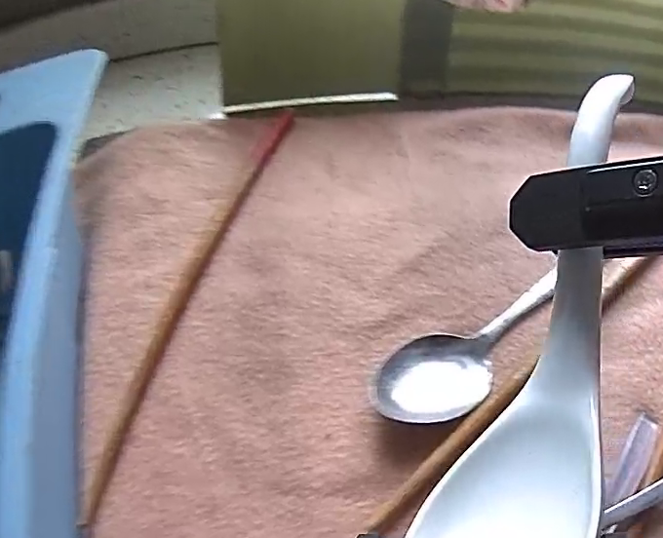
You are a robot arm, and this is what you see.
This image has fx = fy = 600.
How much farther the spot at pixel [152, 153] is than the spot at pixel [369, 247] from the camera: 0.053 m.
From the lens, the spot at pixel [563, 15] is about 0.341 m away.
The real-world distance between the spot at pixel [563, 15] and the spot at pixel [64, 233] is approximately 0.307 m.
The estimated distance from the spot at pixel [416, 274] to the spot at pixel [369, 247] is 0.023 m.
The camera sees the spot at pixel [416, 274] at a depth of 0.240 m.
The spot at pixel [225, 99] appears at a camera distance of 0.360 m.
